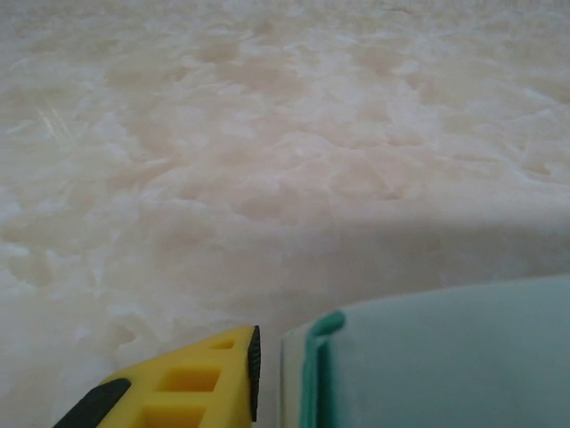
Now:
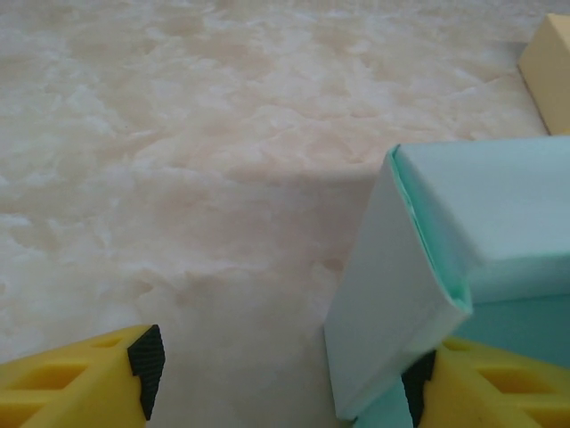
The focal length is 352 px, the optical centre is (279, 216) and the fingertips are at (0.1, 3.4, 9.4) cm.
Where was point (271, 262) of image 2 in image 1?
[273, 316]
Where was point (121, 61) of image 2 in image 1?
[151, 89]
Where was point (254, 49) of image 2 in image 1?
[287, 73]
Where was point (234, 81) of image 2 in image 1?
[262, 107]
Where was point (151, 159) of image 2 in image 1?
[162, 189]
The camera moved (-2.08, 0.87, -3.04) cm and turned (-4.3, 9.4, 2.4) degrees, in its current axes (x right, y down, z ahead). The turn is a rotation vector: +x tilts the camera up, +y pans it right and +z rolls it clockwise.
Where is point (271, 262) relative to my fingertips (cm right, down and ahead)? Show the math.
Same point in image 1: (273, 316)
Lens distortion: small
Without the rotation = (273, 316) rotated by (4.3, -9.4, -2.4) degrees = (219, 291)
Disparity in x = 219 − 271 = -52 px
Pixels from centre = 219 − 279 = -60 px
Depth = (focal length × move right − pixels from centre × move ahead) ÷ disparity = (352 × (-2.08) − (-60) × (-3.04)) ÷ (-52) = (-732.16 − 182.4) ÷ (-52) = -914.56 ÷ (-52) = 17.6 cm
Right of the camera = (x − centre x) × depth ÷ focal length = (271 − 279) × 17.6 ÷ 352 = -0.4 cm
Down from the camera = (y − centre y) × depth ÷ focal length = (262 − 216) × 17.6 ÷ 352 = 2.3 cm
Offset = (right, down, depth) − fingertips = (-0.4, 2.3, 17.6) − (0.1, 3.4, 9.4) = (-0.5, -1.1, 8.2) cm
Between the fingers? no
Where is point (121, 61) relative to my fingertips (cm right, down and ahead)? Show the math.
Same point in image 1: (151, 89)
Lens distortion: small
Without the rotation = (151, 89) rotated by (4.3, -9.4, -2.4) degrees = (69, 54)
Disparity in x = 69 − 121 = -52 px
Pixels from centre = 69 − 279 = -210 px
Depth = (focal length × move right − pixels from centre × move ahead) ÷ disparity = (352 × (-2.08) − (-210) × (-3.04)) ÷ (-52) = (-732.16 − 638.4) ÷ (-52) = -1370.56 ÷ (-52) = 26.4 cm
Right of the camera ≈ -11.9 cm
Down from the camera ≈ -11.7 cm
Offset = (right, down, depth) − fingertips = (-11.9, -11.7, 26.4) − (0.1, 3.4, 9.4) = (-12.0, -15.1, 17.0) cm
Between the fingers? no
